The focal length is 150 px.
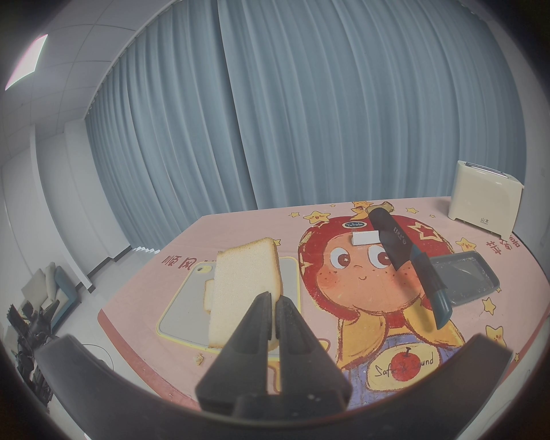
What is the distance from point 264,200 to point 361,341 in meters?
1.008

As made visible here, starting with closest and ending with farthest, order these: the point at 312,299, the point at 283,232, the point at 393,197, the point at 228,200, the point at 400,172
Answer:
the point at 312,299, the point at 283,232, the point at 400,172, the point at 393,197, the point at 228,200

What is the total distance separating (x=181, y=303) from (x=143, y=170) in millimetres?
1754

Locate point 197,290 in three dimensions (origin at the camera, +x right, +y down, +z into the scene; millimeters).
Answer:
(-157, 143, 265)

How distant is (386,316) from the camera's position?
15.6 centimetres

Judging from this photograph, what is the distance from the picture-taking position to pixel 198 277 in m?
0.300

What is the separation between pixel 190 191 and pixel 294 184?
94.5cm

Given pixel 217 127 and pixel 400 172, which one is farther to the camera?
pixel 217 127

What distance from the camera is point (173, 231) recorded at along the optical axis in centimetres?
157.4

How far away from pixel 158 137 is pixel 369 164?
1.724 meters

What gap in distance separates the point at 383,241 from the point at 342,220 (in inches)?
5.78

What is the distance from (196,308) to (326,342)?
223 millimetres

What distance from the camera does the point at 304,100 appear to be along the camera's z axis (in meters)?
0.722

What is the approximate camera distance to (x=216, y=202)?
4.070 ft

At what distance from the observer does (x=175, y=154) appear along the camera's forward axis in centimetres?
107.7

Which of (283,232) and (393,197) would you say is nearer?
(283,232)

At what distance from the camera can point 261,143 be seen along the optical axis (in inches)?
36.42

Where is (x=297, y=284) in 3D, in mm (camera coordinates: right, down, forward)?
(39, 111, 246)

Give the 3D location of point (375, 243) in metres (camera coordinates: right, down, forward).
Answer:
(0.222, 0.052, 0.288)

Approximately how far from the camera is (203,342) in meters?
0.169

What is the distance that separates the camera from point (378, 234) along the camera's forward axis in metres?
0.283

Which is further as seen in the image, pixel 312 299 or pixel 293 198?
pixel 293 198

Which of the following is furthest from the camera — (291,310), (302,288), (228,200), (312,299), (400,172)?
(228,200)
